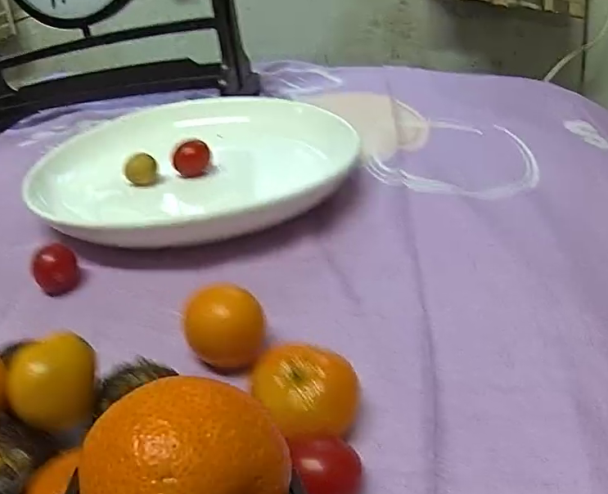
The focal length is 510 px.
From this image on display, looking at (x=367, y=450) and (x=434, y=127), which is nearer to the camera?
(x=367, y=450)

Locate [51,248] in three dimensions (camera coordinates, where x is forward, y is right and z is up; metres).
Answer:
(0.271, -0.146, 0.003)

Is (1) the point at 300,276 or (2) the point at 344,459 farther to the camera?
(1) the point at 300,276

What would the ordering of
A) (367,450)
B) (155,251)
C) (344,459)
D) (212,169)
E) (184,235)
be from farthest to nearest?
1. (212,169)
2. (155,251)
3. (184,235)
4. (367,450)
5. (344,459)

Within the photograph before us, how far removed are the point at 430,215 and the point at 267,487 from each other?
0.865 feet

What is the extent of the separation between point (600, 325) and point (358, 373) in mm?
140

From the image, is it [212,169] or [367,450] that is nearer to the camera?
[367,450]

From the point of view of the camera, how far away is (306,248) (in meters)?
0.306

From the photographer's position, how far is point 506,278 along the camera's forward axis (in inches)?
10.69

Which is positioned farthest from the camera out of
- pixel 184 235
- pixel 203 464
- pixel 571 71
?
pixel 571 71

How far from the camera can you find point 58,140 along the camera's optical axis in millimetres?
504

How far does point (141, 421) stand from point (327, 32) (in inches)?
44.69

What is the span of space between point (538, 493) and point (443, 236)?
174 millimetres

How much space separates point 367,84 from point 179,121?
218mm

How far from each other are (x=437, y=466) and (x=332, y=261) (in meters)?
0.143

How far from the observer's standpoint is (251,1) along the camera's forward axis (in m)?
1.067

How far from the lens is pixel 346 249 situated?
303 mm

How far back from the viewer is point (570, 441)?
180 mm

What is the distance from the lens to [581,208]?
1.108 feet

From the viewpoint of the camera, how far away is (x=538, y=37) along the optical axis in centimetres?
99.5

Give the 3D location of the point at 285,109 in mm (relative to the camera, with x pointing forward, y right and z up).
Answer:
(453, -12, 127)

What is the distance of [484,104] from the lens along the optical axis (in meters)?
0.507

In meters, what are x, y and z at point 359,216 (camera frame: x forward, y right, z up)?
(0.336, 0.037, 0.021)
